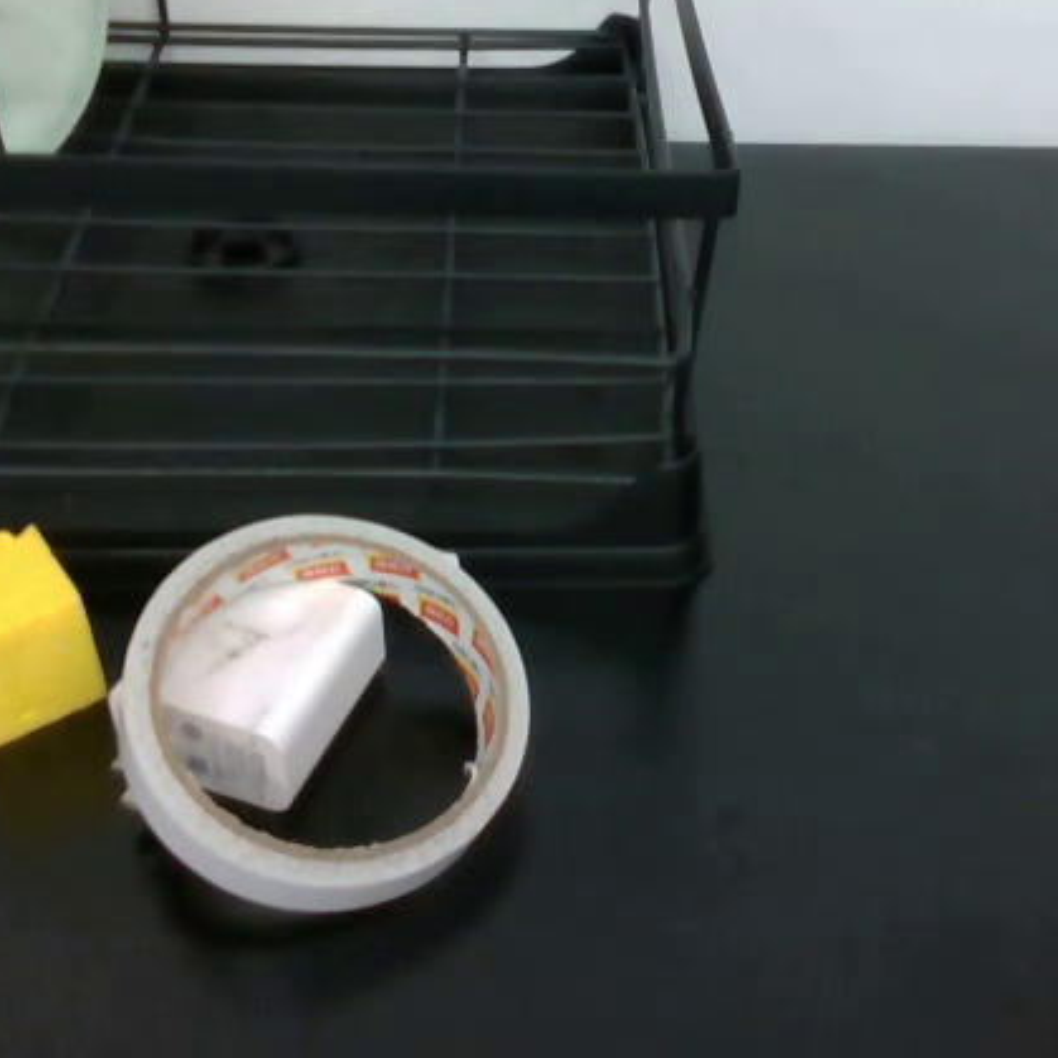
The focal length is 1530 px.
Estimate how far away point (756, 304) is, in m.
0.57
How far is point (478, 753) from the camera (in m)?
0.40
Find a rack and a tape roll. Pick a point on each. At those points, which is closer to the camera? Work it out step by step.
Rack: pixel (395, 289), depth: about 55.1 cm
Tape roll: pixel (281, 874), depth: about 34.9 cm
Depths: 34.9 < 55.1
Closer: tape roll
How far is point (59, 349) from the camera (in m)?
0.48
